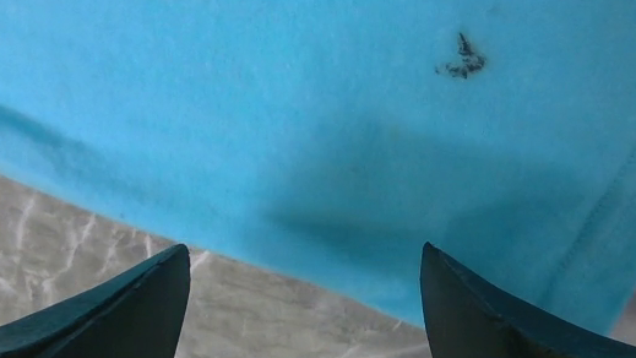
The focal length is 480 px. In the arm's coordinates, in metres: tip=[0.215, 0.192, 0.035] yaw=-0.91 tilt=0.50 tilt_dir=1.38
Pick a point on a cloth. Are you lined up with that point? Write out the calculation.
Cloth: at (305, 92)
Where the gripper would land: (329, 217)
Error right in the image ≈ -0.008 m
Error up in the image ≈ 0.044 m
Image right, in the arm's axes = (cos(yaw), sin(yaw)) = (cos(-0.91), sin(-0.91)) = (0.614, -0.790)
Image up, in the arm's axes = (-sin(yaw), cos(yaw)) = (0.790, 0.614)
Move = error right * image right + error up * image up = -0.008 * (0.614, -0.790) + 0.044 * (0.790, 0.614) = (0.030, 0.033) m
New position = tip + move = (0.215, 0.192) + (0.030, 0.033) = (0.245, 0.225) m
Distance to move = sqrt(0.030^2 + 0.033^2) = 0.045 m
Lined up (within 0.02 m)? 0.045 >= 0.02, so no
